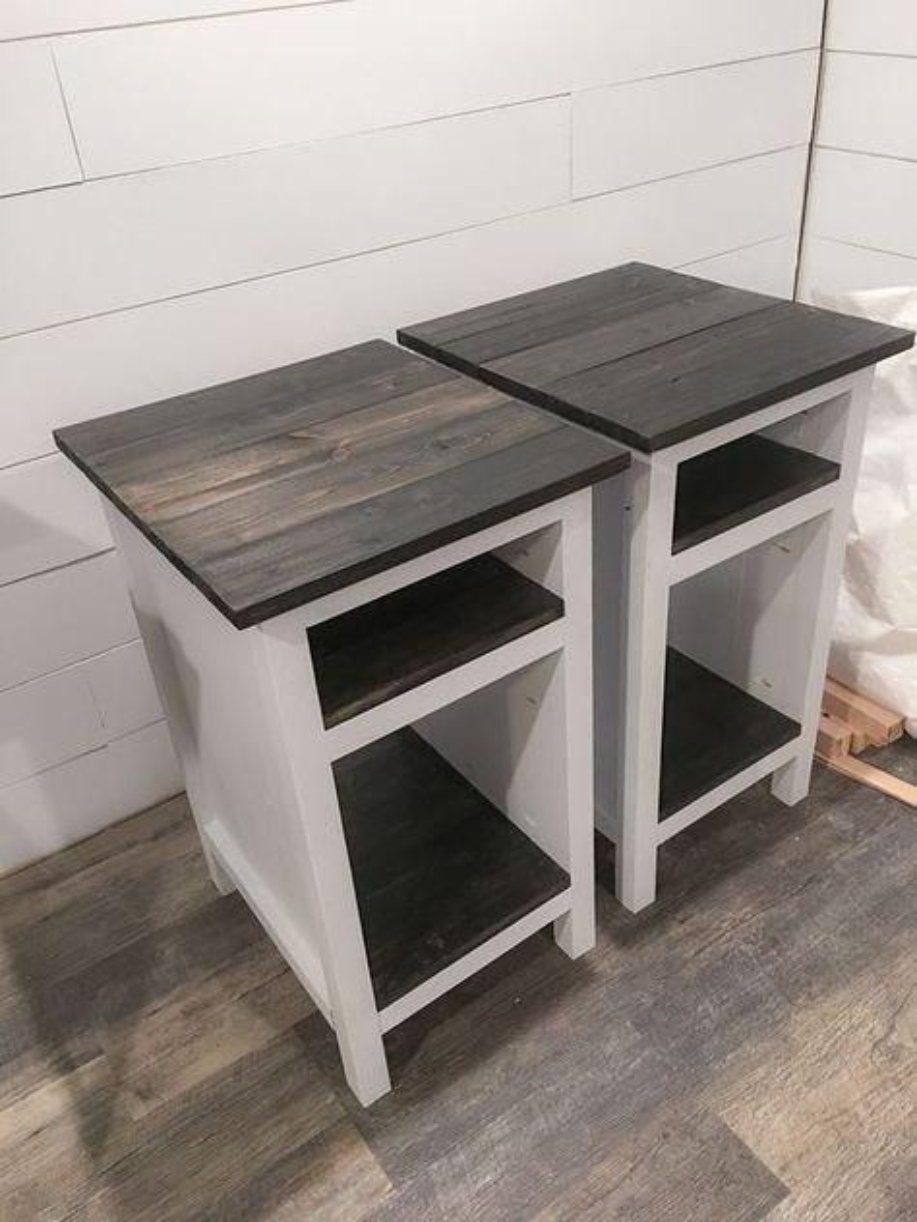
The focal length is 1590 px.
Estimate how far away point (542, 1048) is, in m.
1.745
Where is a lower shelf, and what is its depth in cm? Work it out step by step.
Location: (430, 863)
Opposite edges: (385, 739), (465, 954)
Size in the image = √((465 - 385)² + (954 - 739)²) = 229 px
Physical size ≈ 25.7 cm
Distance from the camera = focal length · physical size / size in the image = 1590 · 25.7 / 229 = 178.4 cm
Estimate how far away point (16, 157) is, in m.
1.622
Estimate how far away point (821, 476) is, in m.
1.740
